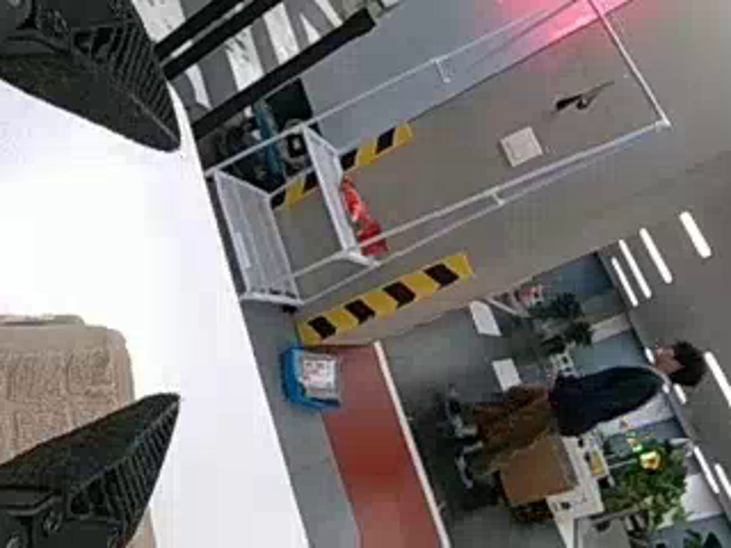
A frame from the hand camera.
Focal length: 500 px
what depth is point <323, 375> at 6.4 ft
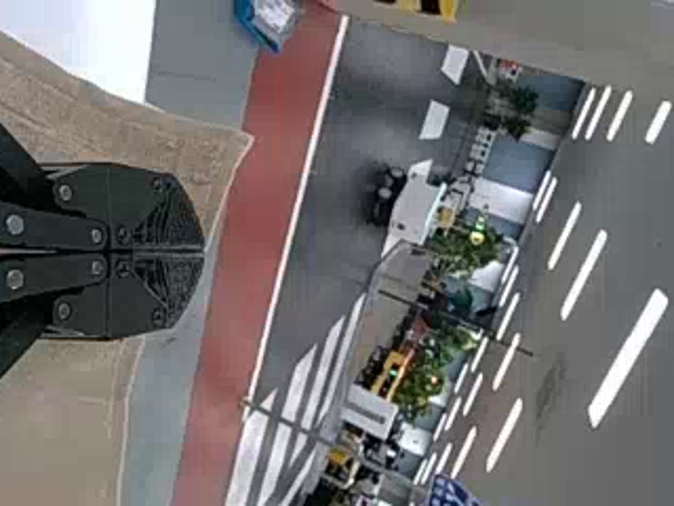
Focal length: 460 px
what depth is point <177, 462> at 9.5 ft
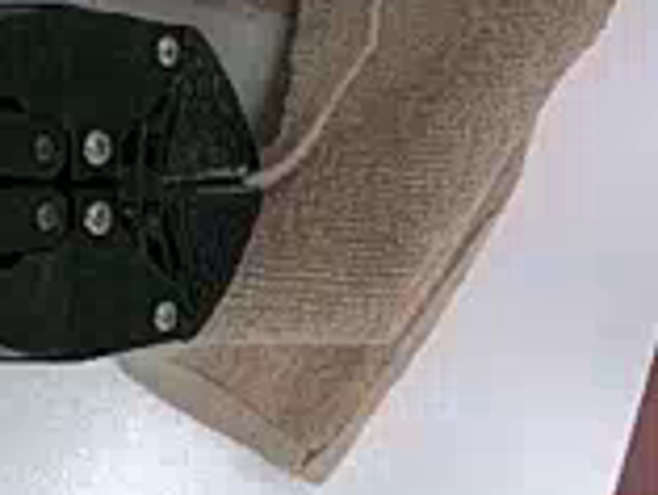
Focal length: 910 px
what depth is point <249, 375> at 0.9 ft
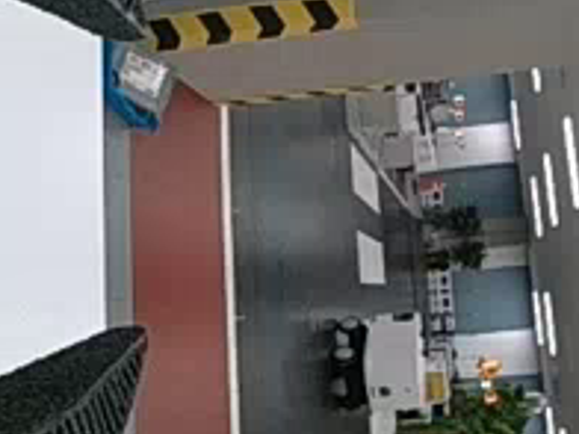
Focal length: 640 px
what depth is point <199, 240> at 9.2 ft
